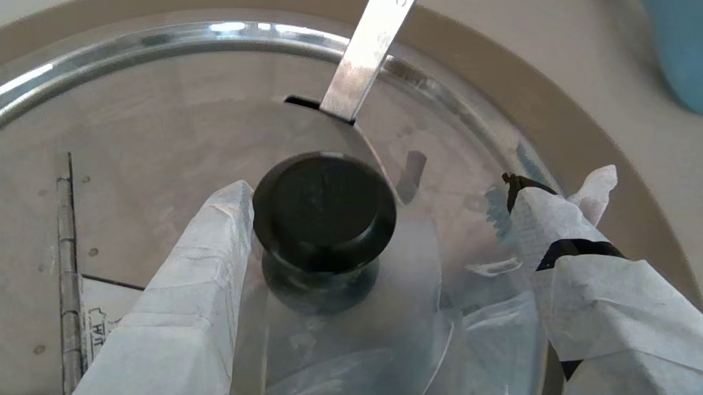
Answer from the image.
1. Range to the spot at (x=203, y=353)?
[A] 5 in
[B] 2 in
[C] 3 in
C
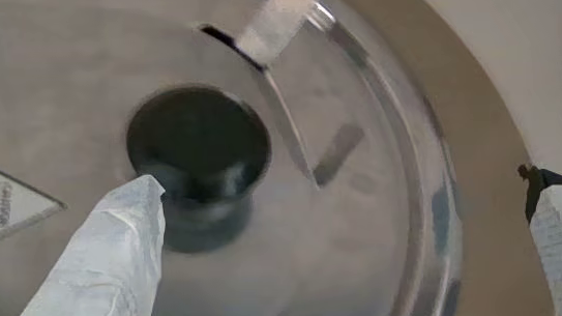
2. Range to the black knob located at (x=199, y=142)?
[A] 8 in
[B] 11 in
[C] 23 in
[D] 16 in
A
